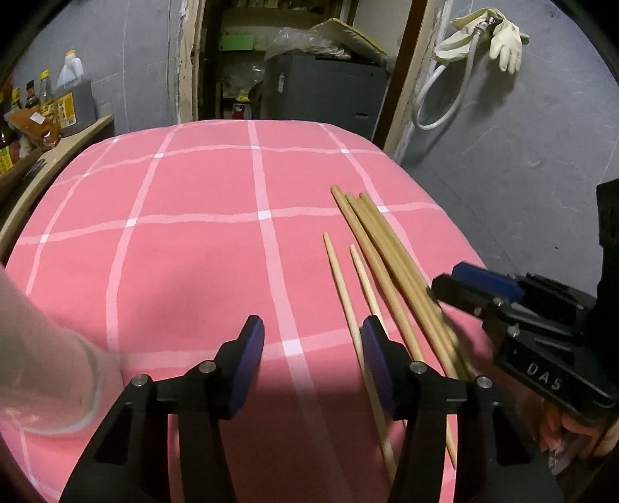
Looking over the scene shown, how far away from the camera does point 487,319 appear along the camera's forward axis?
0.331ft

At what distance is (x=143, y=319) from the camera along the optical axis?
0.354 ft

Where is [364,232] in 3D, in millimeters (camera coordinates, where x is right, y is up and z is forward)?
(41, 22, 178)

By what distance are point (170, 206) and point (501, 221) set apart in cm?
76.3

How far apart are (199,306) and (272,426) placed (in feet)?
0.247

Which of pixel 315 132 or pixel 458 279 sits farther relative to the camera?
pixel 315 132

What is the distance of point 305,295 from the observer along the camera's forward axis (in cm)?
14.1

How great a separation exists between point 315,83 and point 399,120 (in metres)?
0.409

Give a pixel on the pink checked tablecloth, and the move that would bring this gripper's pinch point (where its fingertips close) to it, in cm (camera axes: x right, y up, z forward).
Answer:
[201,240], offset (-7.5, 4.9, 2.0)

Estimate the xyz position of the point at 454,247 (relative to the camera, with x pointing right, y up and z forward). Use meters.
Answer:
(0.138, 0.013, 0.199)

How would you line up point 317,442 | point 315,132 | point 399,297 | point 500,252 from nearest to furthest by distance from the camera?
point 317,442
point 399,297
point 315,132
point 500,252

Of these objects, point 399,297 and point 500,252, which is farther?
point 500,252

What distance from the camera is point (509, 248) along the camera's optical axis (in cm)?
50.7

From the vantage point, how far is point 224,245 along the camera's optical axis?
0.497 ft

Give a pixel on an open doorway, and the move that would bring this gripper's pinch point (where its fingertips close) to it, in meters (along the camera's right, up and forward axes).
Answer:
(306, 70), offset (-0.020, 0.835, 0.628)

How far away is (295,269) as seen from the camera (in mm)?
152

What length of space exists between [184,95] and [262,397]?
0.705 meters

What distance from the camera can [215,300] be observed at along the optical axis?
12.7 centimetres

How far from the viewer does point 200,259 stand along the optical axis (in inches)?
5.54

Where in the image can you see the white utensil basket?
[43, 368]
